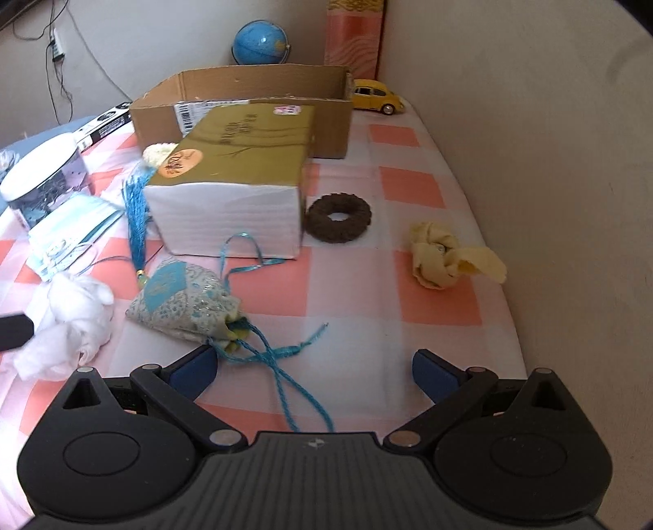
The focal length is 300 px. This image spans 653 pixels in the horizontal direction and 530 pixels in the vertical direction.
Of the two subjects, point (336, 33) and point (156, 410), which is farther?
point (336, 33)

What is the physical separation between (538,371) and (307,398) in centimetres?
10.3

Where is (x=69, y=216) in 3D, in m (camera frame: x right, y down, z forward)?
(-0.194, -0.049, 0.177)

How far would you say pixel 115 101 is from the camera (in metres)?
1.051

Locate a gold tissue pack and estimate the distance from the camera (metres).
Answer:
[232, 175], 0.155 metres

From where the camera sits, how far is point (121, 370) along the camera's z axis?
0.461ft

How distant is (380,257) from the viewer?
19.9 centimetres

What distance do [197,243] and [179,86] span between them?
28.9cm

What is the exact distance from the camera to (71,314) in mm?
120

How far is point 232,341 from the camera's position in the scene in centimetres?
14.9

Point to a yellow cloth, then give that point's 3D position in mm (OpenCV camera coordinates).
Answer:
[444,256], at (77, -13, 171)

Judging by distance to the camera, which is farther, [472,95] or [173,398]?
[472,95]

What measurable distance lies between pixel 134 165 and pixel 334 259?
0.258 meters

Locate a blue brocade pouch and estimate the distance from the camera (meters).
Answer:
[183, 301], 0.146 meters

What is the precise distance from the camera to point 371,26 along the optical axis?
587 mm

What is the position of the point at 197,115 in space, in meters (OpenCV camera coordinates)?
(-0.112, -0.154, 0.241)

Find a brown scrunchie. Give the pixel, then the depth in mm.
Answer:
[338,217], 220 mm

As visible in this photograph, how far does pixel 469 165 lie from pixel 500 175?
0.058m

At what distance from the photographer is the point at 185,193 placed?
0.155m

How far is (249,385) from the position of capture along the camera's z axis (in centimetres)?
14.2

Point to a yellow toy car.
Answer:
[377,95]

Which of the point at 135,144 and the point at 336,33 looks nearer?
the point at 135,144
